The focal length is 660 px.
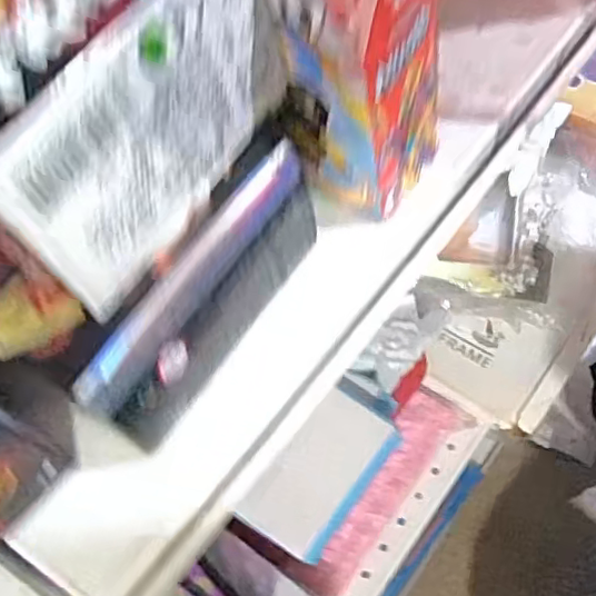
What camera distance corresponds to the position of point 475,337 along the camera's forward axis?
1.813 ft

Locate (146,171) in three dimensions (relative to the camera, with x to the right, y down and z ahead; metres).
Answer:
(-0.033, -0.028, 0.170)

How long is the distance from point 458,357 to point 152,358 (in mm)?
402

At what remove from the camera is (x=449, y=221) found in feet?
0.802

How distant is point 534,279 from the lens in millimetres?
518

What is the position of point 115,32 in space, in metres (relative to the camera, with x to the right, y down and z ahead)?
(-0.034, -0.051, 0.151)

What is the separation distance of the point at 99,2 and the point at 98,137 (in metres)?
0.028

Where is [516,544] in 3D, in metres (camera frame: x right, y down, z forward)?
(0.348, 0.392, 0.967)

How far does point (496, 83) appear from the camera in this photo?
0.865 feet

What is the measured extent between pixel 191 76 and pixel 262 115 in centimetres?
3.7

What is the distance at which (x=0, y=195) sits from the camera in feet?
0.463

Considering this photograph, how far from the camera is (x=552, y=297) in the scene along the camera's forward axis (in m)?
0.523

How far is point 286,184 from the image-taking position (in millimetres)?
203

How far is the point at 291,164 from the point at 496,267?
0.371 m

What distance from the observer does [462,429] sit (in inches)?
20.77

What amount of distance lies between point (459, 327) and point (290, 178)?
38.7cm

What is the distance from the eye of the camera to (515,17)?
0.894 feet
